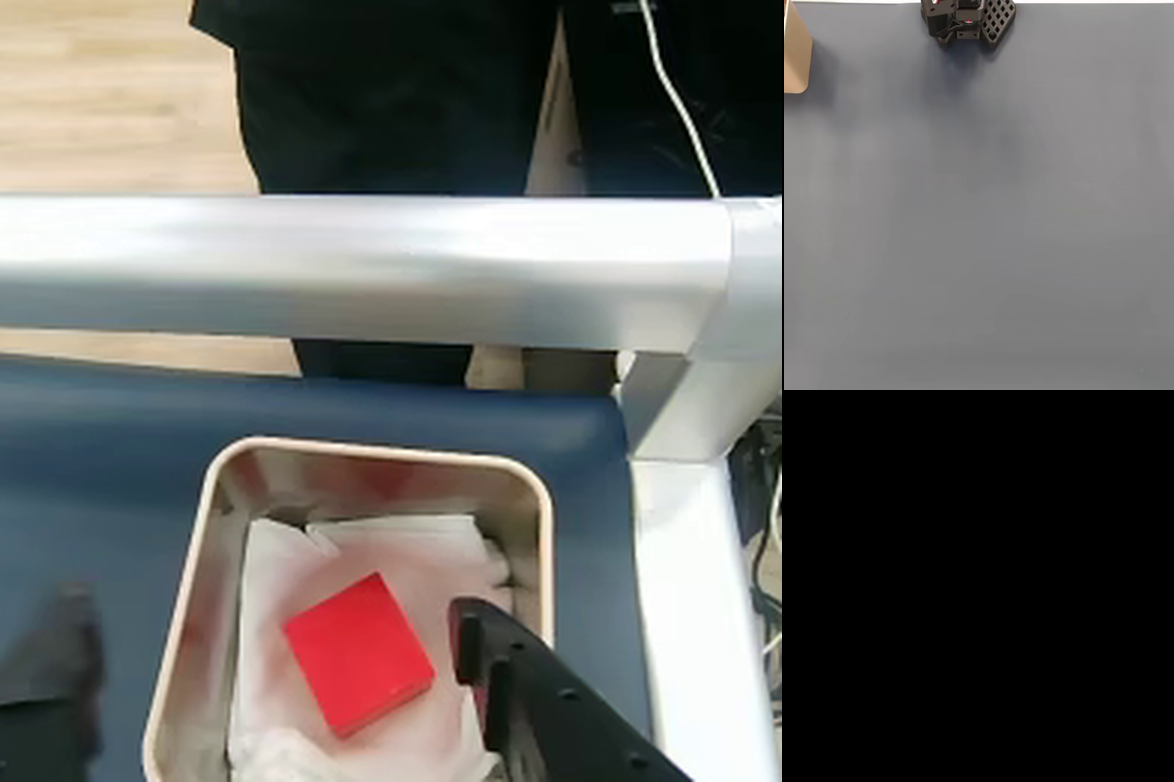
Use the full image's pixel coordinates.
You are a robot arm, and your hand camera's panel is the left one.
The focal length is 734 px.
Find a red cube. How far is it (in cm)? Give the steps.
Location: (361, 654)
Opposite edges: (306, 685), (411, 627)
Size in pixels = sqrt((411 - 306)^2 + (685 - 627)^2) = 120 px
Physical size: about 2.8 cm
Depth = focal length * physical size / size in pixels = 734 * 2.8 / 120 = 17.1 cm
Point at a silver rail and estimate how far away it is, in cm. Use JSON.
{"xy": [136, 265], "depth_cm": 18.4}
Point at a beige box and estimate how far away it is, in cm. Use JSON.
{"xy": [181, 687], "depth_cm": 15.8}
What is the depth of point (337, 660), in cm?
17.1
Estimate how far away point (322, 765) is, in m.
0.168
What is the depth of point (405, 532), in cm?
19.3
